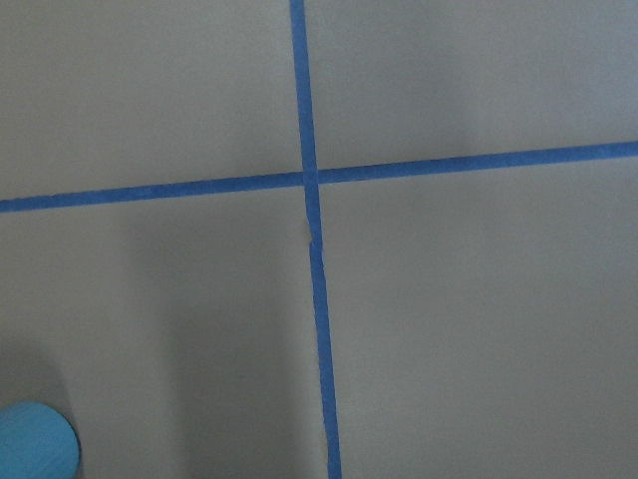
### What's the depth of point 607,349 in this frame?
(A) 12.5 inches
(B) 6.3 inches
(A)

### Camera-to-point 379,397 range?
(A) 24.1 inches
(B) 13.0 inches
(C) 44.7 inches
(D) 7.0 inches
(B)

### How far back from the lens is point 508,92?
(A) 12.4 inches
(B) 6.2 inches
(A)

### Along the viewing direction, how far away is point 567,73?
(A) 6.3 inches
(B) 12.3 inches
(B)

### What's the distance from my viewpoint to point 222,162?
(A) 12.9 inches
(B) 7.3 inches
(A)

### Using depth, how far is point 379,397 from point 222,162?
(A) 7.9 inches
(B) 11.7 inches
(A)

